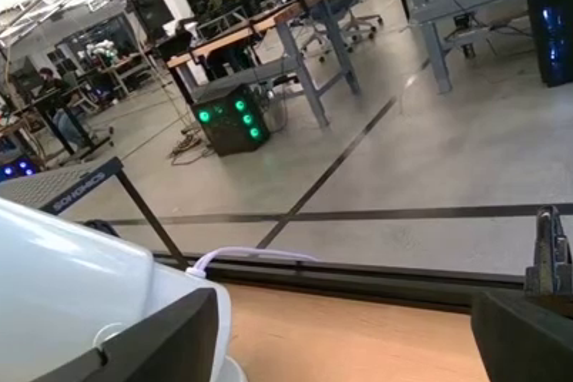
What's the depth of the cup at [54, 310] in this frame, in centimetres?
The z-distance from the camera to the cup at [54, 310] is 22.2 cm.
Quick one: in the hand's frame, is the cup at [54, 310] up or down from the tool line, and how far, in centimetres?
Viewed through the wrist-mounted camera, the cup at [54, 310] is displaced vertically from the gripper's boresight by 5.9 cm down.
Give the lateral move that would center the gripper on the cup at [54, 310]. Give it in centimetres.
Measured left/right from the fingertips, the cup at [54, 310] sits 13.3 cm left.
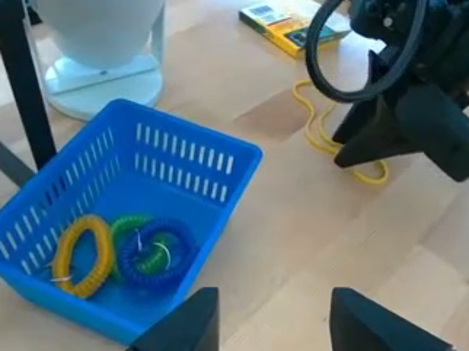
What's the depth of the white cup at [105, 26] in this frame, in centimetres?
The z-distance from the camera to the white cup at [105, 26] is 34.0 cm.
Quick one: in the hand's frame, is the white cup at [105, 26] up or down from the tool line, and how far, in centimetres?
Viewed through the wrist-mounted camera, the white cup at [105, 26] is displaced vertically from the gripper's boresight by 7.6 cm up.
Give the lateral move that would center the gripper on the white cup at [105, 26]. Give it in centimetres.
Measured left/right from the fingertips, the white cup at [105, 26] sits 10.1 cm left.
